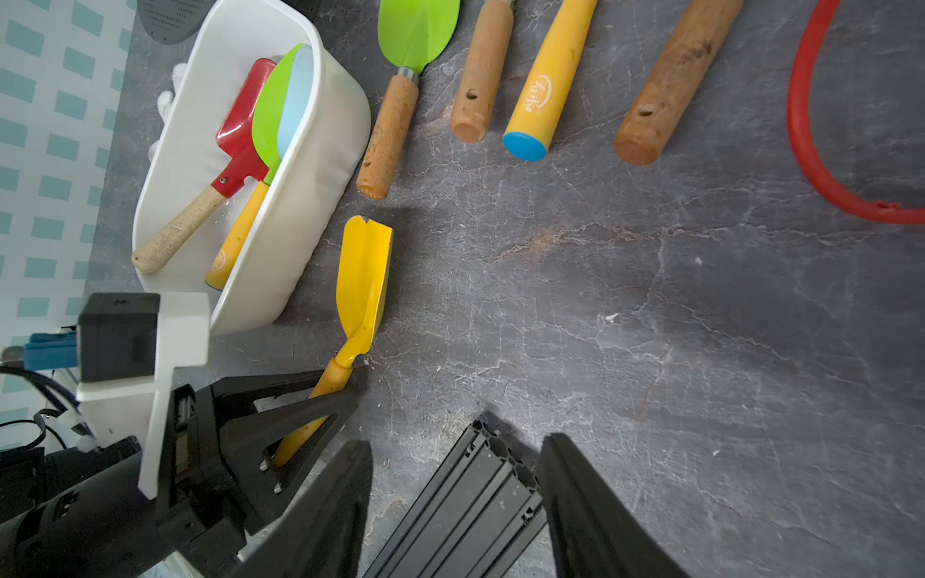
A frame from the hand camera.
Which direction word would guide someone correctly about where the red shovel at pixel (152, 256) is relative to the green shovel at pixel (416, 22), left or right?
left
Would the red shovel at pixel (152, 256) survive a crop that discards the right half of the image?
yes
